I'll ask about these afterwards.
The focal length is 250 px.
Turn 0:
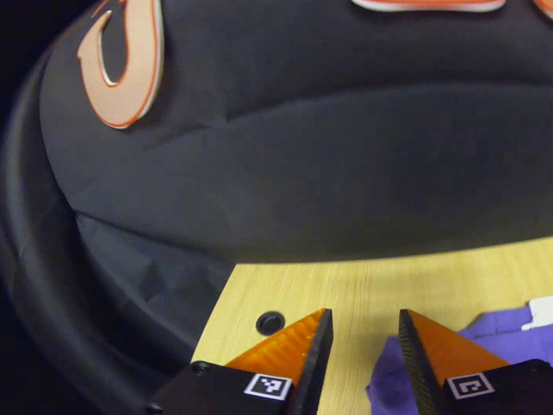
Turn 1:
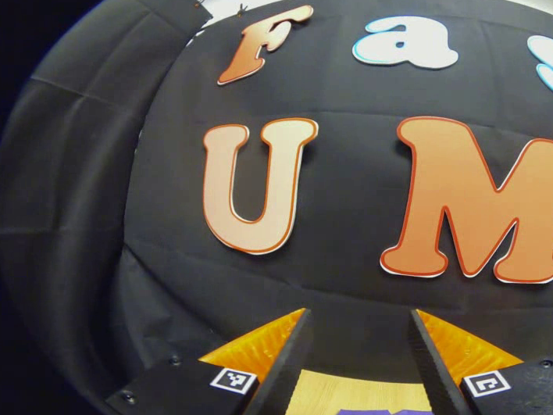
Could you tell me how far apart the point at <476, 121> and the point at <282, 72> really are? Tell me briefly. Close to 470 millimetres.
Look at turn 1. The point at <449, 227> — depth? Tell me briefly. It's roughly 322 millimetres from the lens.
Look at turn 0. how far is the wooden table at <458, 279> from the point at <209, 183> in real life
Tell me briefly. They're about 407 millimetres apart.
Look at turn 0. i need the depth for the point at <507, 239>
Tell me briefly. Somewhere near 250 millimetres.
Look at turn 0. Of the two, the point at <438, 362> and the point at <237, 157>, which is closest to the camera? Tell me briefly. Going with the point at <438, 362>.
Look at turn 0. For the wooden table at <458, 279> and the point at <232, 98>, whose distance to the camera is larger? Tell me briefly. The wooden table at <458, 279>, I'd say.
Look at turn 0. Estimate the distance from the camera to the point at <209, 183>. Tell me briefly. That's 335 millimetres.
